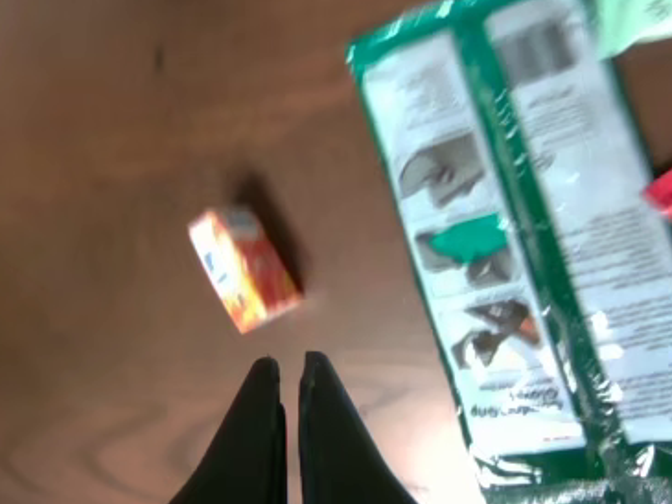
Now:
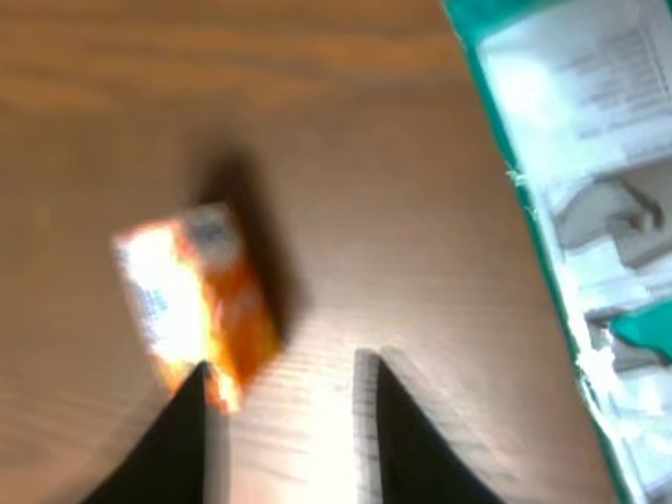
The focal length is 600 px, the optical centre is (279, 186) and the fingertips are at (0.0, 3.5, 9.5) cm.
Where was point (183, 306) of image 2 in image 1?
[224, 259]
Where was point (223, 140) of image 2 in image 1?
[243, 169]
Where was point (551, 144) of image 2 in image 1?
[395, 134]
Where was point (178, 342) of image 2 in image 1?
[225, 283]
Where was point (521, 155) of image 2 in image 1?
[383, 142]
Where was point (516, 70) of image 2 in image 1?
[379, 90]
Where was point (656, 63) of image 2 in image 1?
[449, 84]
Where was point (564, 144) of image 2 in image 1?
[400, 133]
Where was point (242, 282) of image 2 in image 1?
[261, 248]
